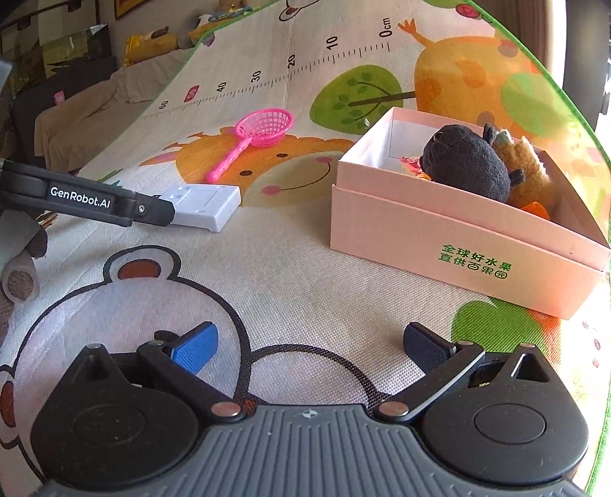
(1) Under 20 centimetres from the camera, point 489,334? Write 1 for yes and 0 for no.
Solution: 1
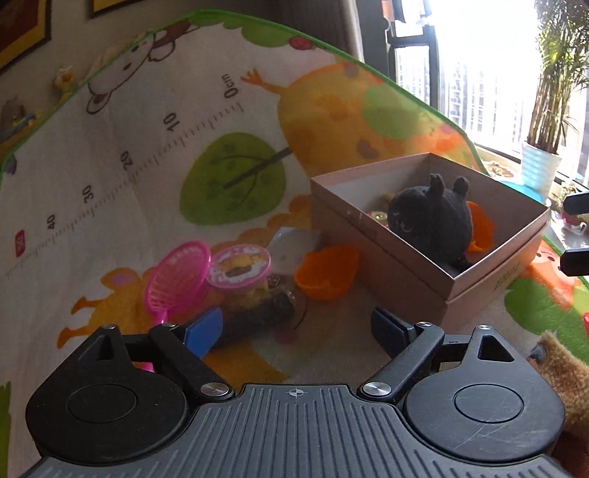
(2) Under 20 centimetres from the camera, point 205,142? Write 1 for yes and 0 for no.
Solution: 0
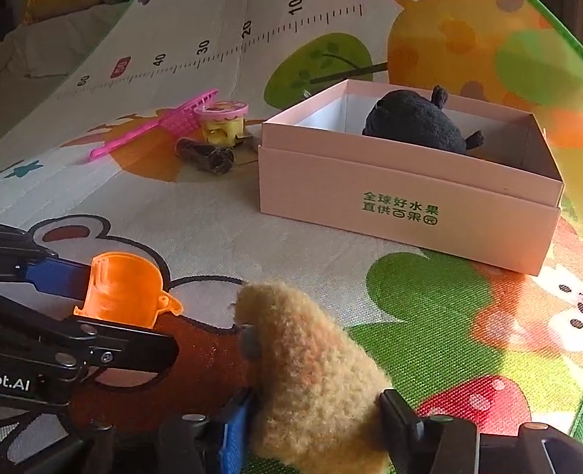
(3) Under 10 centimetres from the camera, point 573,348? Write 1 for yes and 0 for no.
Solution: 0
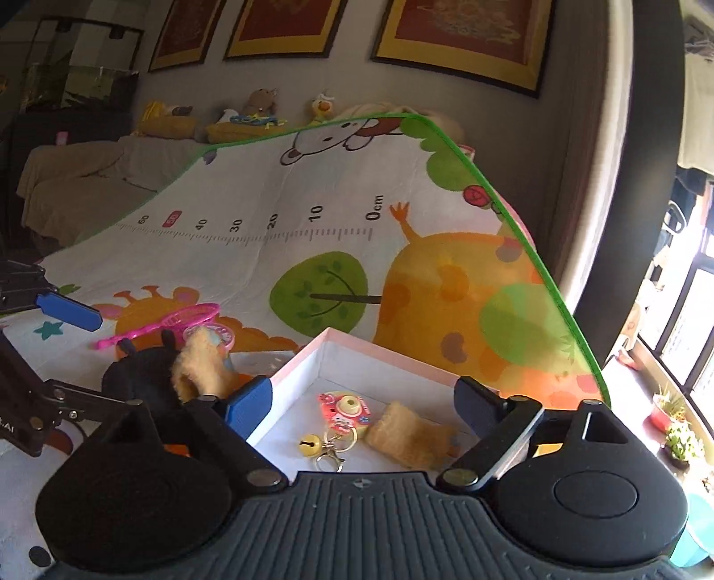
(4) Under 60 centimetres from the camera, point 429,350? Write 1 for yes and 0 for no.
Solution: 1
